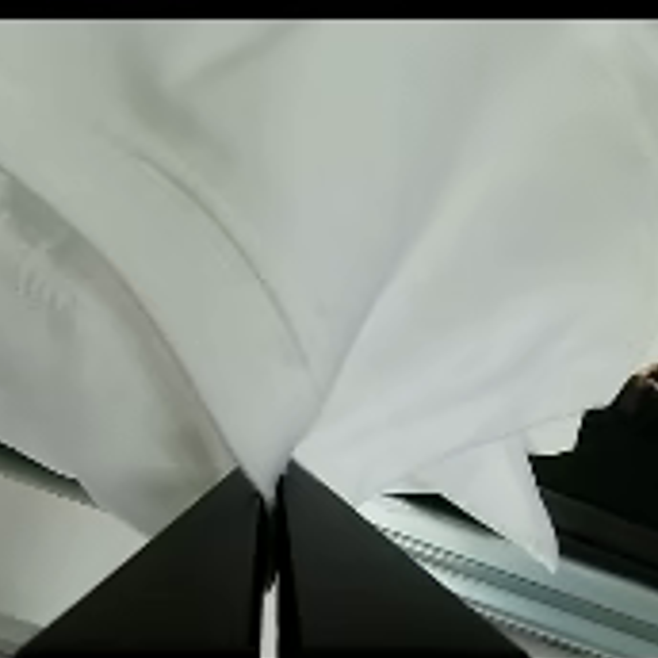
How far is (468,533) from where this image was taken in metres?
0.353

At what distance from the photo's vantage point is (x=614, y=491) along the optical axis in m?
0.363

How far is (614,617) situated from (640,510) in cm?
4.8

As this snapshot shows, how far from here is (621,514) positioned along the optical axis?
1.196 feet

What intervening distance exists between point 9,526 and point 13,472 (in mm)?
24

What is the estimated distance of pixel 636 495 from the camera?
1.192 feet

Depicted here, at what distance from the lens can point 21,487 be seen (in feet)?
1.130

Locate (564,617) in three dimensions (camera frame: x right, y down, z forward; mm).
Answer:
(99, 122, 371)

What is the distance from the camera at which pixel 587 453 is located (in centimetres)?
35.9

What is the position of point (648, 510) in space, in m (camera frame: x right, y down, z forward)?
(0.130, 0.074, 0.364)

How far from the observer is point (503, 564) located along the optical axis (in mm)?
361

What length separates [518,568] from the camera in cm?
36.2

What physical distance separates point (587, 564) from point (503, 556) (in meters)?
0.036

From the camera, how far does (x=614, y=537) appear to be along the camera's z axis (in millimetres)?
364

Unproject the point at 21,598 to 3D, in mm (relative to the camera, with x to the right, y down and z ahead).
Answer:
(-130, 114, 358)
